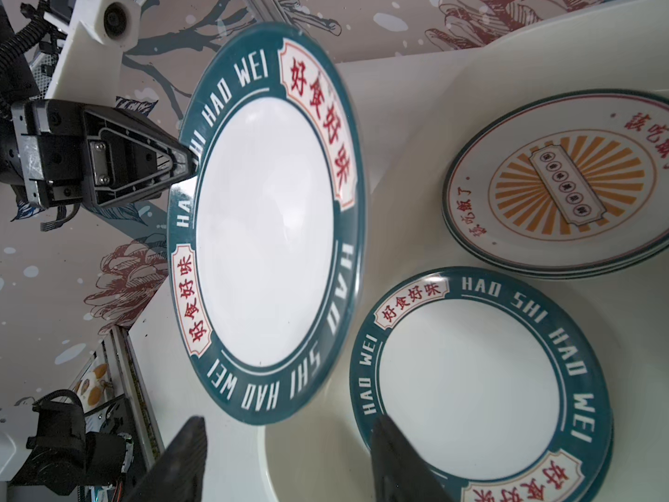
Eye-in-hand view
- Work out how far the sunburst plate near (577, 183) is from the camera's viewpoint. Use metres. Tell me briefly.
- The camera is separated from the sunburst plate near (577, 183) by 0.311 m.
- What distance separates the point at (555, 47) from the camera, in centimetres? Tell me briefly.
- Measured from the camera, the point at (555, 47) is 32.8 cm away.
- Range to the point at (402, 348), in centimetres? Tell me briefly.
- Seen from the camera, the point at (402, 348) lies at a depth of 31.7 cm.
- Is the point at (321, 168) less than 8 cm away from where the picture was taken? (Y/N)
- N
